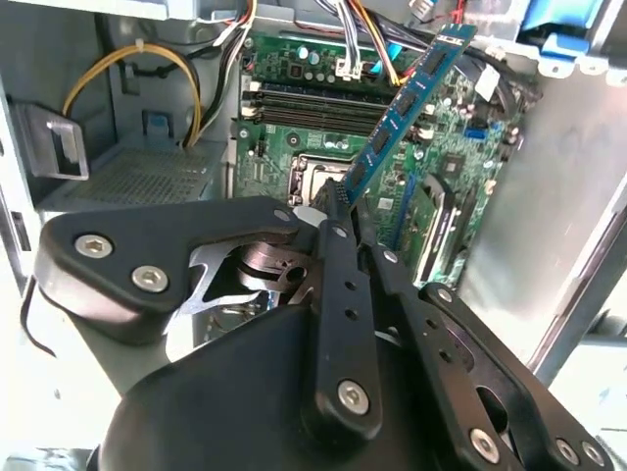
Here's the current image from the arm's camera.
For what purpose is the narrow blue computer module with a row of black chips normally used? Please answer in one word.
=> Memory
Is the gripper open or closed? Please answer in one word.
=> Closed
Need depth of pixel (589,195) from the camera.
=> It's about 26.0 cm away.
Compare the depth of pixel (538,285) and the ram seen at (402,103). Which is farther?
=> Pixel (538,285) sits farther back.
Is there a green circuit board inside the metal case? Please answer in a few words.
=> Yes, there is.
